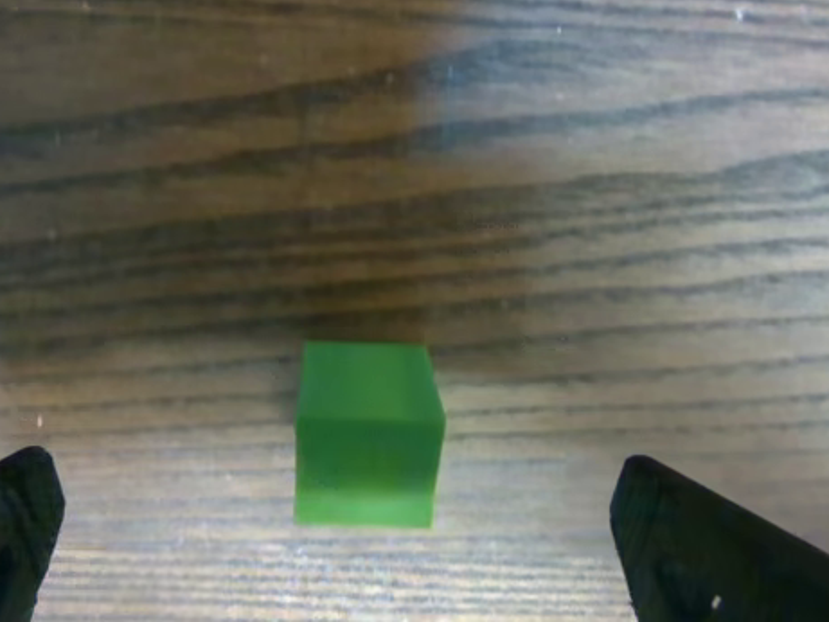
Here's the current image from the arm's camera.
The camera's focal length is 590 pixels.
Before the grasp: does the small green cube near (371, 432) fit within a 0.4 inches grip aperture? Answer in JSON. Answer: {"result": false}
Estimate the true distance between the small green cube near (371, 432) and the wooden table near (660, 191). (in inches) Answer in JSON. Answer: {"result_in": 3}
